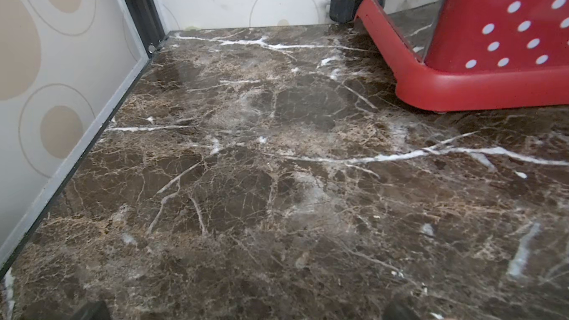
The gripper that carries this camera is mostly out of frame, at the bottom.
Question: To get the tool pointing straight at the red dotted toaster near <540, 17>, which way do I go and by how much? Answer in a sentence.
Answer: Relative to where the gripper currently aims, the red dotted toaster near <540, 17> lies 0.185 m right and 0.083 m up.

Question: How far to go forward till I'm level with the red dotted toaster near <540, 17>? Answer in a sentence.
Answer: The red dotted toaster near <540, 17> lies ahead of the gripper tips, along the gripper axis, by 0.131 m.

